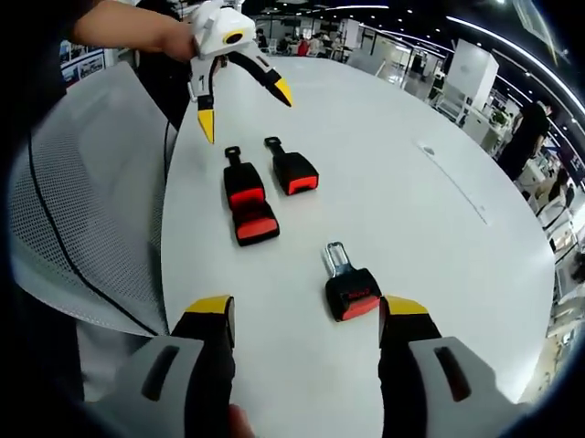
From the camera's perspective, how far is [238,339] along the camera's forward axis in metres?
0.16

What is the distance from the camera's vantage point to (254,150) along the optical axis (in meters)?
0.34

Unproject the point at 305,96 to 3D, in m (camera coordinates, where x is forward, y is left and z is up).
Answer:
(0.543, -0.024, 0.401)

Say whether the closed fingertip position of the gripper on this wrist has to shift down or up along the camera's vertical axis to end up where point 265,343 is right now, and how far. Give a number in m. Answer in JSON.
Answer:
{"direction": "down", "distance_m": 0.060}

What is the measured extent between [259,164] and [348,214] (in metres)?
0.17

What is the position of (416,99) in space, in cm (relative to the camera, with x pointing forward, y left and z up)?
(80.0, -66.9, 68.0)

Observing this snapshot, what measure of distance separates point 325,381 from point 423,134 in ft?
2.32

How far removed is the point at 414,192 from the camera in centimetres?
32.1

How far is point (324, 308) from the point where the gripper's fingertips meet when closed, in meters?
0.07

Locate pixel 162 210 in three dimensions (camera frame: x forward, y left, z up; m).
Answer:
(0.264, 0.225, 0.015)

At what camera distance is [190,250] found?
8.29 inches

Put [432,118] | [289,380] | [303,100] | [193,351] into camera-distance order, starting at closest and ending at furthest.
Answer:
1. [193,351]
2. [289,380]
3. [303,100]
4. [432,118]

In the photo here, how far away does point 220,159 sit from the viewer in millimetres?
319

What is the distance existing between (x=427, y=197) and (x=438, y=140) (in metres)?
0.39

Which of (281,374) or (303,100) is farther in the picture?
(303,100)

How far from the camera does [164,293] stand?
0.563ft

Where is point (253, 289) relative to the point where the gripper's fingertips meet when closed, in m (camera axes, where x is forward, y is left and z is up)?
(0.068, 0.052, -0.013)

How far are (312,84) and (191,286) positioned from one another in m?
0.79

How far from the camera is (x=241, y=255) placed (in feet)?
0.71

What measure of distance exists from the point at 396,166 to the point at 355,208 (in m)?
0.18

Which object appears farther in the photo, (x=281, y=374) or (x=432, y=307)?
(x=432, y=307)

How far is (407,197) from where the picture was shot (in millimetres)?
310

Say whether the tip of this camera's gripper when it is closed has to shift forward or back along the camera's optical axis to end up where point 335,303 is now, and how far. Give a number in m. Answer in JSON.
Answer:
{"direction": "forward", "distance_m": 0.055}

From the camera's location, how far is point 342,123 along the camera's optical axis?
443 millimetres

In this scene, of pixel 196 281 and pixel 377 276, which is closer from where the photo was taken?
pixel 196 281

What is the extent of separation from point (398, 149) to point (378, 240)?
0.30 metres

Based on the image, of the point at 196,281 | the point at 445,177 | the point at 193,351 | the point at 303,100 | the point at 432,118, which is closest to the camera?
the point at 193,351
